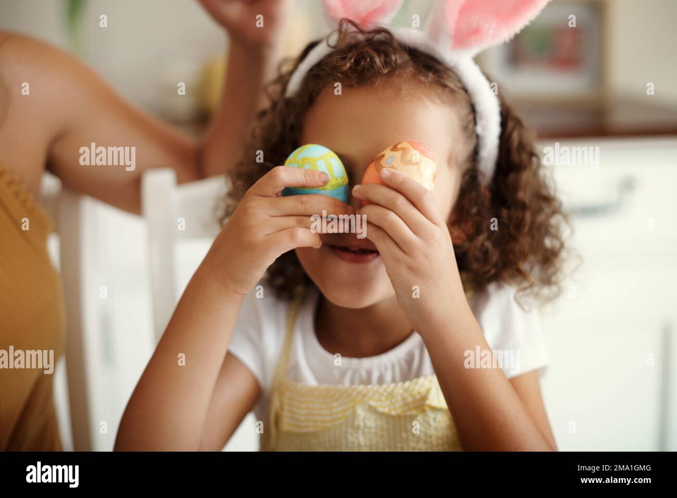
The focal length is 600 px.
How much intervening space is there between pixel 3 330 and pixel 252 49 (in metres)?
0.47

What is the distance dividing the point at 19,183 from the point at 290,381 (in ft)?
1.33

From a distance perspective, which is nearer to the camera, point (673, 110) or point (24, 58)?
point (24, 58)

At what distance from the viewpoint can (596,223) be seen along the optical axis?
1.32 meters

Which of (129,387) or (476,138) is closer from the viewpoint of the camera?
(476,138)

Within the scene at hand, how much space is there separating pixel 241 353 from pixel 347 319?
14cm

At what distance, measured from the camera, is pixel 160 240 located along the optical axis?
762 mm

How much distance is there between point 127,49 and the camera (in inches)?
68.6

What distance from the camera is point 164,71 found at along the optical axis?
175 centimetres

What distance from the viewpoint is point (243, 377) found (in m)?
0.76

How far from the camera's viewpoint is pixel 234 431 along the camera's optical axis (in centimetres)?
74

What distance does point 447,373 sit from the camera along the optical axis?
600 millimetres

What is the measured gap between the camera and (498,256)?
31.9 inches

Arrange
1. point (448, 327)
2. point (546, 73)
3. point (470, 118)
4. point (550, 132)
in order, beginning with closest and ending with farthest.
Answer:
1. point (448, 327)
2. point (470, 118)
3. point (550, 132)
4. point (546, 73)

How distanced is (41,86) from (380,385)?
55cm

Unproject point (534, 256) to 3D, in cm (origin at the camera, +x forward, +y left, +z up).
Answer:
(85, -27, -1)

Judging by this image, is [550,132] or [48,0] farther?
[48,0]

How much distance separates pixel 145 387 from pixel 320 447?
0.23 metres

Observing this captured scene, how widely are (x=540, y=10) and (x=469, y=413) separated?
41cm

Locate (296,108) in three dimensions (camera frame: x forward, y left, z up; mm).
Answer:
(735, 51, 171)

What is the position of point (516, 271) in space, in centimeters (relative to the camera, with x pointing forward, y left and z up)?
(81, -24, -3)

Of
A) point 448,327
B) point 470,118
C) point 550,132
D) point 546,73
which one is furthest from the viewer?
point 546,73

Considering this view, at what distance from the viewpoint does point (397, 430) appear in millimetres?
717
